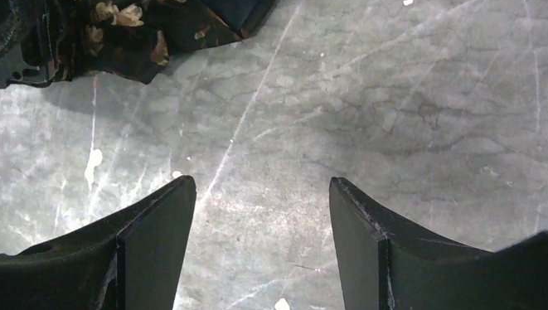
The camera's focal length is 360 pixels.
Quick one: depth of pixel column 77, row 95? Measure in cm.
I'd estimate 28 centimeters.
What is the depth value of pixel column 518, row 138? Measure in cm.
It's roughly 16 centimeters from the lens.
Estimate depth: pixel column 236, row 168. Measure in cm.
The depth is 22 centimeters.
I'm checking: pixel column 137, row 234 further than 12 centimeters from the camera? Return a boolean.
false
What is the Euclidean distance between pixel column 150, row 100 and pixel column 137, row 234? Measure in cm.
Close to 17 centimeters.
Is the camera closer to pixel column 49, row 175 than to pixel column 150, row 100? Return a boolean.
false
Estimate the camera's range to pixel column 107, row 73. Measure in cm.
The camera is 26 centimeters from pixel column 107, row 73.
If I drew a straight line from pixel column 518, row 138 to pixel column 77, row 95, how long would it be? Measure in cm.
About 29 centimeters, straight-line.
